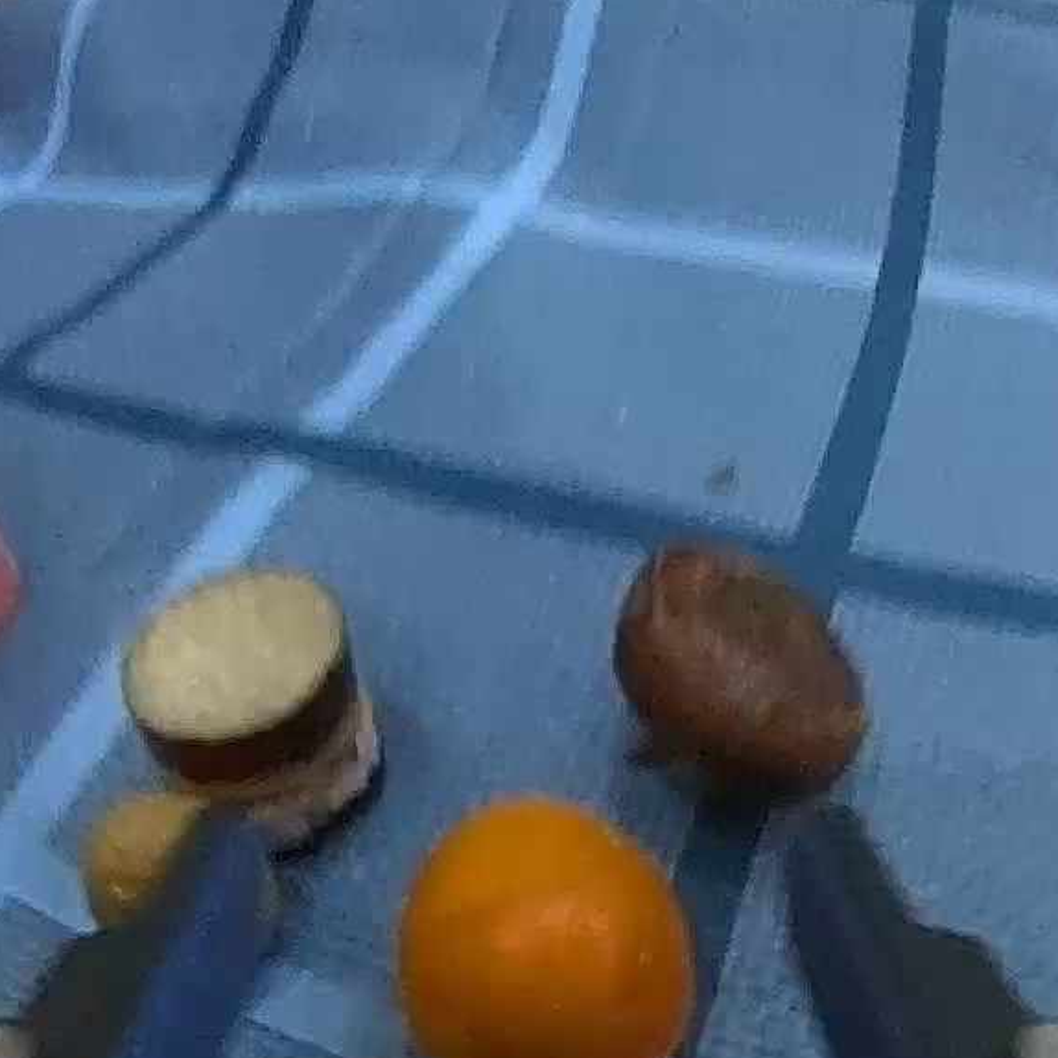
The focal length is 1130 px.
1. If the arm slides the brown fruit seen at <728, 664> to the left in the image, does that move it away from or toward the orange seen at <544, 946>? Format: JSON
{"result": "toward"}
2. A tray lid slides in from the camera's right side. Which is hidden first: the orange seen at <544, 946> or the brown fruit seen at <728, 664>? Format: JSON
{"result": "the brown fruit"}
